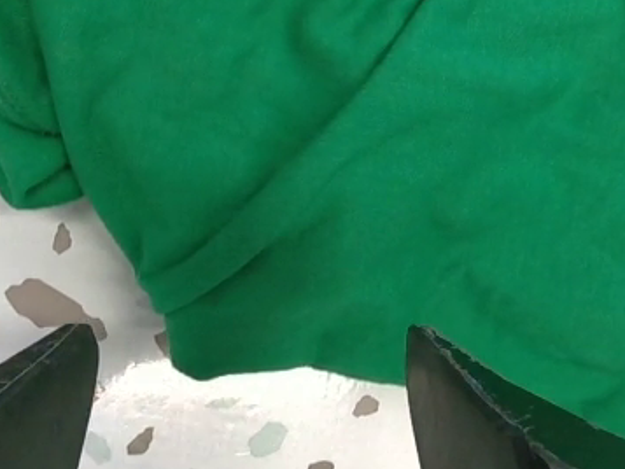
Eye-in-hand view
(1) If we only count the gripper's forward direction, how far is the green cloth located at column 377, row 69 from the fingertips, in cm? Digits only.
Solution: 6.7
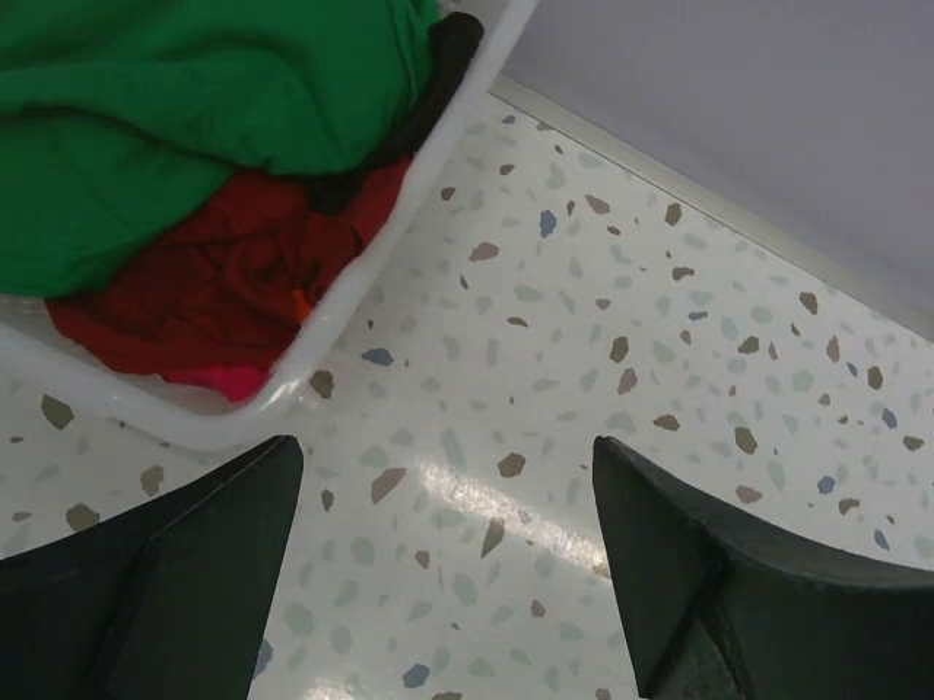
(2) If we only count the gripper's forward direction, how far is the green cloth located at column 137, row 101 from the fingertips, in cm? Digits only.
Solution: 14.5
